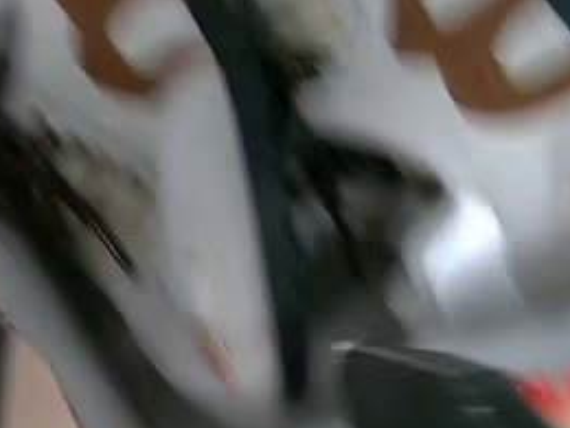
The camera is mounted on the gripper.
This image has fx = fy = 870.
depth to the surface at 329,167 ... 206 millimeters.
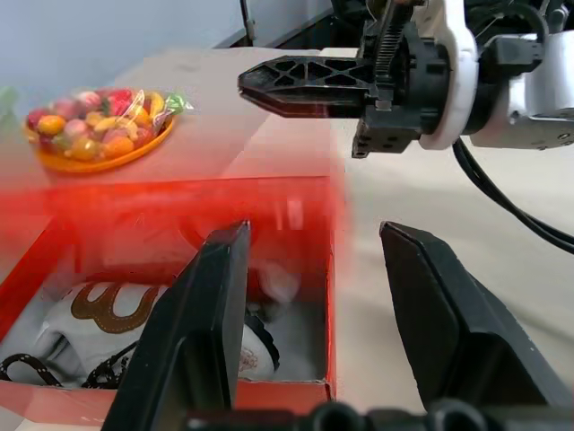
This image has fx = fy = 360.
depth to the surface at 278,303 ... 254 millimeters.
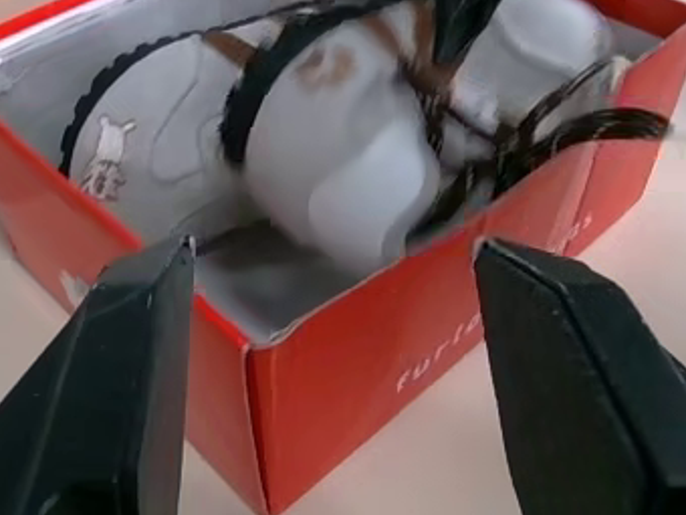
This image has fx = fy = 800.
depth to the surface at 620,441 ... 68 millimeters.
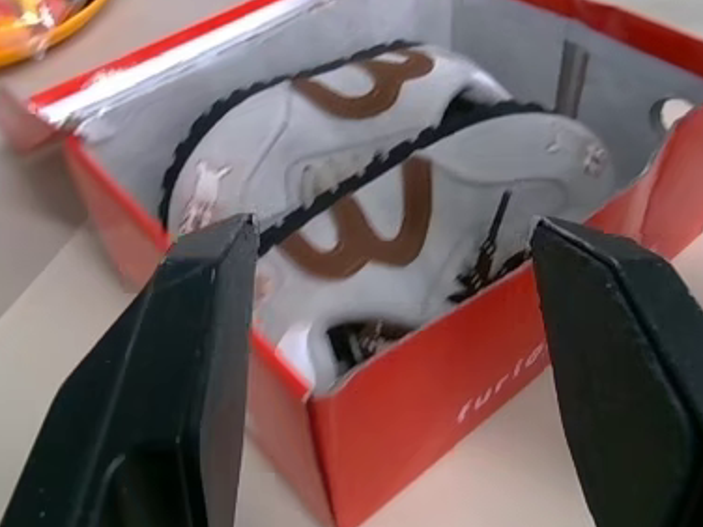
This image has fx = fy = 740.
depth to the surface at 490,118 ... 263 millimeters.
